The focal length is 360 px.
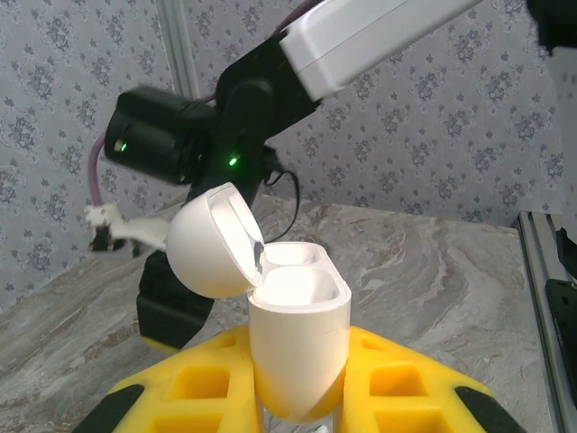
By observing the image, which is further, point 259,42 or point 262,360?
point 259,42

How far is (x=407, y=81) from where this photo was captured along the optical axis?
649 mm

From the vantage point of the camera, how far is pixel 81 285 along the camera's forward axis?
22.36 inches

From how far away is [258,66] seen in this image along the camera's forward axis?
24.5 cm

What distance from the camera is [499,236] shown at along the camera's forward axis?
1.981 feet

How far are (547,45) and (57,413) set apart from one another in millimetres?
578

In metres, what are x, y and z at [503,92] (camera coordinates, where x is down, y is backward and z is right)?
(-0.212, -0.596, 0.359)

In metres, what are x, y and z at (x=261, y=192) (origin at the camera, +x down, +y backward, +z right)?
(-0.061, -0.887, -0.077)

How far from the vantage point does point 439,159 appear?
69.0cm

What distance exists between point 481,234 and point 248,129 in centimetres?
51.8

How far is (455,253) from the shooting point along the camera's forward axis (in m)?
0.572

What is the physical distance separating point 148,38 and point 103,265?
0.476m

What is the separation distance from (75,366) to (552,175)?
2.613ft

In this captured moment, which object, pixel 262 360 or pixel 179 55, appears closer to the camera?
pixel 262 360

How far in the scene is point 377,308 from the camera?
1.571 ft

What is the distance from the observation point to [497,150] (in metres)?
0.641

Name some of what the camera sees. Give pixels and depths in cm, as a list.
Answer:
- white charging case (297, 335): 6.4 cm
